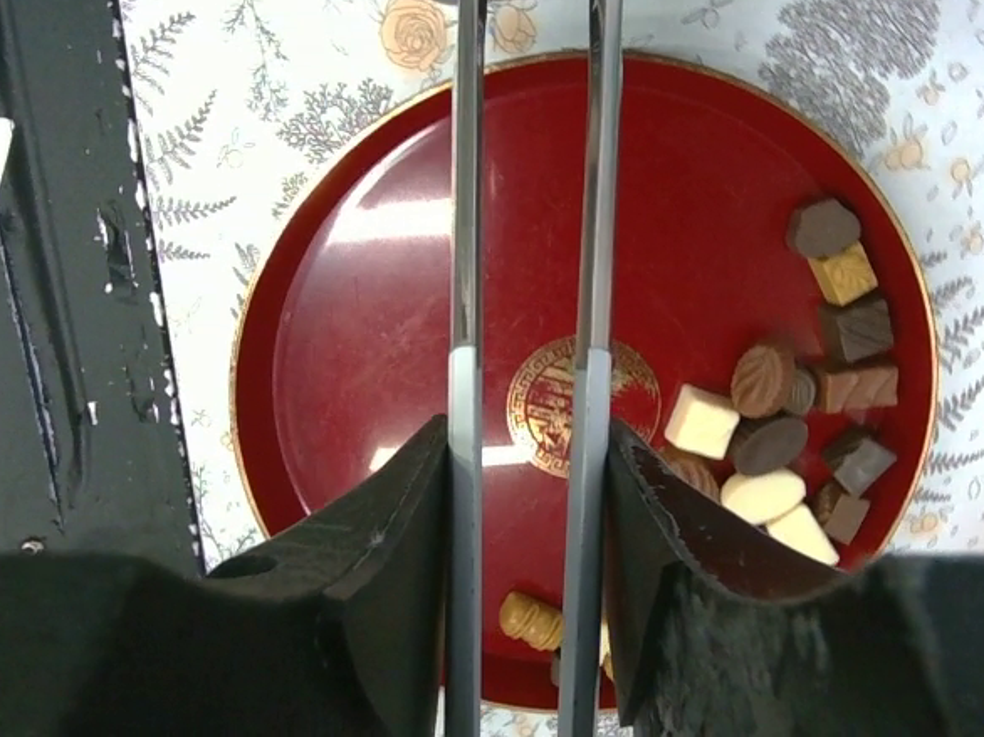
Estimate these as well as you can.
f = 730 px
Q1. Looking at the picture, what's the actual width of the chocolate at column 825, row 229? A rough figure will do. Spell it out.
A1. Three centimetres.

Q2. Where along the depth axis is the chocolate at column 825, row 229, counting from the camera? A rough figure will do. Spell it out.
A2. Thirty centimetres.

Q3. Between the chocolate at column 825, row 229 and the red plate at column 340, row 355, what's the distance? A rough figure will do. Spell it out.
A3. Twenty-one centimetres.

